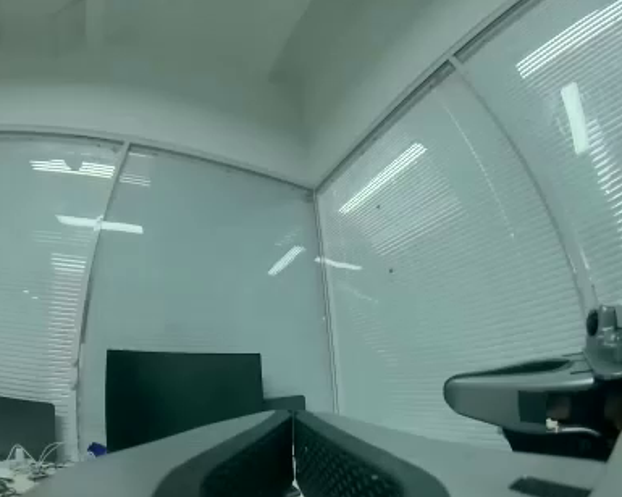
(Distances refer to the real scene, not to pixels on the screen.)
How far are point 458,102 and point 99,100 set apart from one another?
2020 millimetres

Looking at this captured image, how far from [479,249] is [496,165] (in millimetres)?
330

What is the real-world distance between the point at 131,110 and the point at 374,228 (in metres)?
1.656

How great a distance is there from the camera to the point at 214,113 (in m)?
1.628

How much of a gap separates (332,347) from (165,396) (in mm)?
908

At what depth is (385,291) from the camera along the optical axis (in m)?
1.108

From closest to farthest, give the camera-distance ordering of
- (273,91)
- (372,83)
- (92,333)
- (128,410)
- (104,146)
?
(128,410)
(92,333)
(104,146)
(372,83)
(273,91)

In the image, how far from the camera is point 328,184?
1.698m

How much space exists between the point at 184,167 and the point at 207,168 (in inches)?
5.33

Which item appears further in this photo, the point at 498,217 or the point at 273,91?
the point at 273,91

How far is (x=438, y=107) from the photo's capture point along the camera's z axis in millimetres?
1069

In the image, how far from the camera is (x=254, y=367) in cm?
94.2

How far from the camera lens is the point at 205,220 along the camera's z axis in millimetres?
1253

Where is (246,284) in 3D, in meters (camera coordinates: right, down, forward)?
(-0.333, 0.183, 1.215)

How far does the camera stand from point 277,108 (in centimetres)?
205.7

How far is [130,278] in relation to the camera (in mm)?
923

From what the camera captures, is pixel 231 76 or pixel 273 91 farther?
pixel 273 91

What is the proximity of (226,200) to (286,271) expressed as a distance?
54.2 cm

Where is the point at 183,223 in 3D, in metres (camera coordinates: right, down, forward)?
(-0.653, -0.146, 1.176)

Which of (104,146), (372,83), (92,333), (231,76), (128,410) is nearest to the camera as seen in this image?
(128,410)

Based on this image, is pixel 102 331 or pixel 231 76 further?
pixel 231 76

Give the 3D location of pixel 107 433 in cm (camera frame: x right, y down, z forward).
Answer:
(-63.3, 54.7, 46.8)

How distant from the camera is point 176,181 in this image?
1.261 meters
